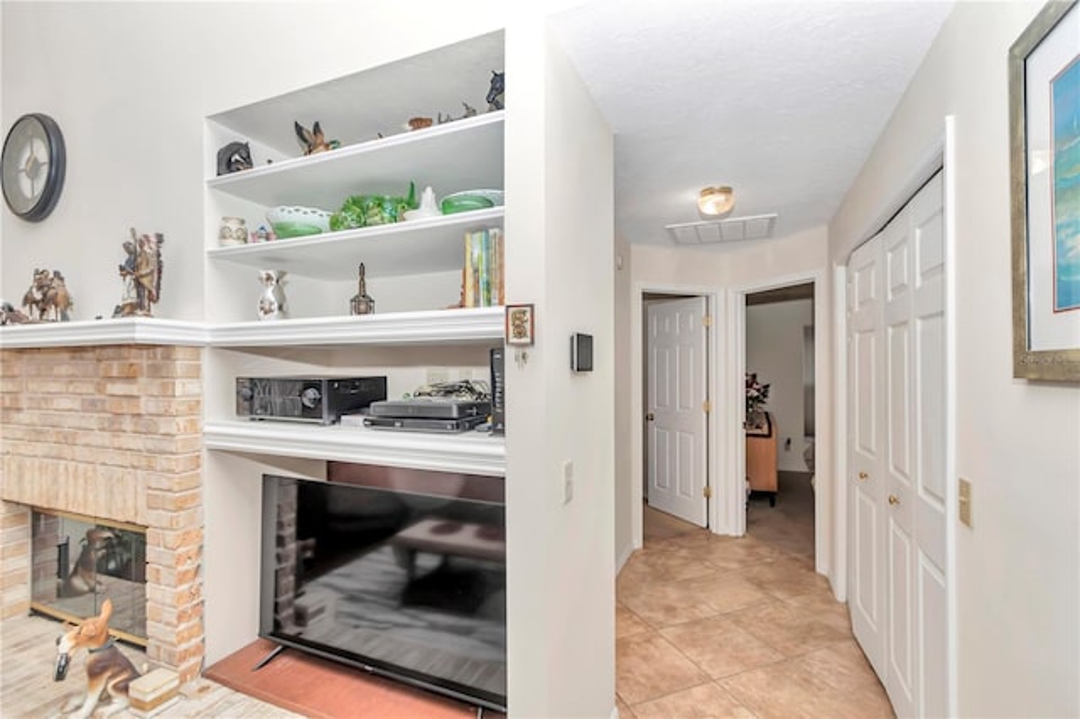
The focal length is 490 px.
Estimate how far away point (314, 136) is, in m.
1.85
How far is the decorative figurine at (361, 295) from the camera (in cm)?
193.0
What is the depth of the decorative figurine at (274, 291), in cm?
199.2
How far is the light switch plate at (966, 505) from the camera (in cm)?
127.0
